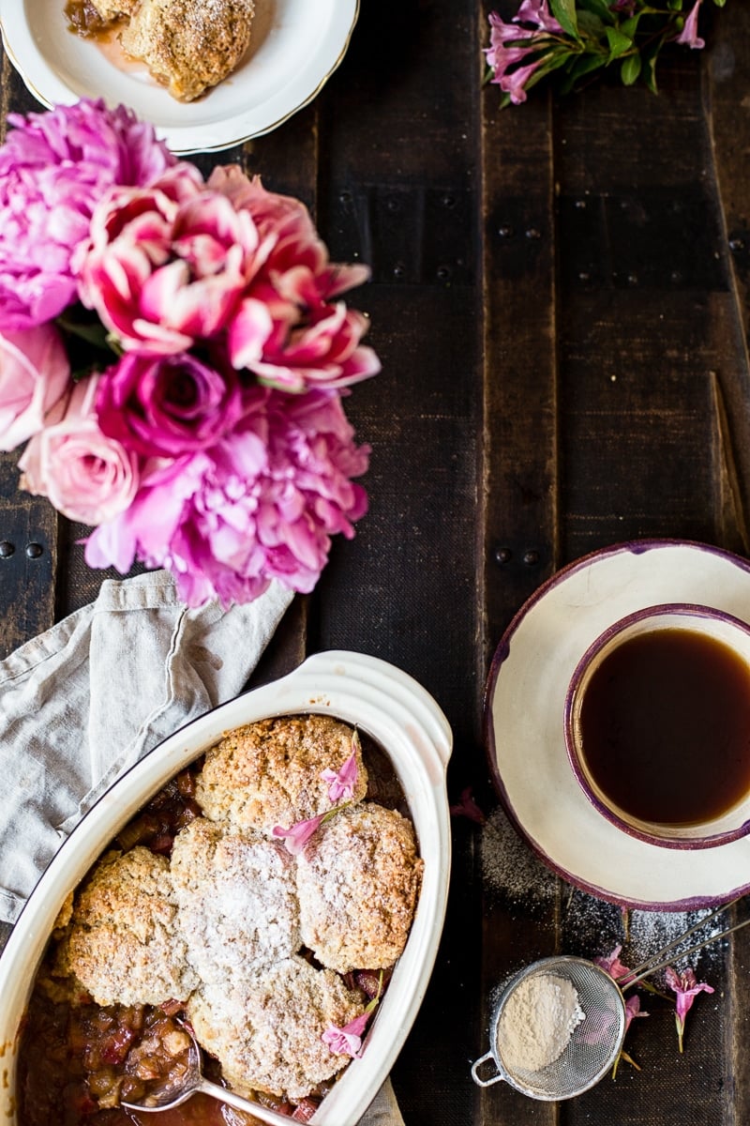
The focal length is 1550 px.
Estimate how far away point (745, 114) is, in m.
0.843
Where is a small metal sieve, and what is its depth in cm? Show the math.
Location: (581, 1042)
Edges: (512, 1086), (612, 979)
Size in the image = sqrt((612 - 512)**2 + (1086 - 979)**2) = 146 px
Actual size ~ 7.3 cm
Distance from the camera = focal length * actual size / size in the image = 1550 * 7.3 / 146 = 77.5 cm
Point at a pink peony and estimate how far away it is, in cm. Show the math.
Location: (247, 502)
Edges: (91, 565), (366, 446)
Size in the image = sqrt((366 - 91)**2 + (565 - 446)**2) = 300 px
Actual size ~ 10.2 cm
Distance from the camera = focal length * actual size / size in the image = 1550 * 10.2 / 300 = 52.7 cm
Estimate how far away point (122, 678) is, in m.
0.781
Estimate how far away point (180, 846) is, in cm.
72.9
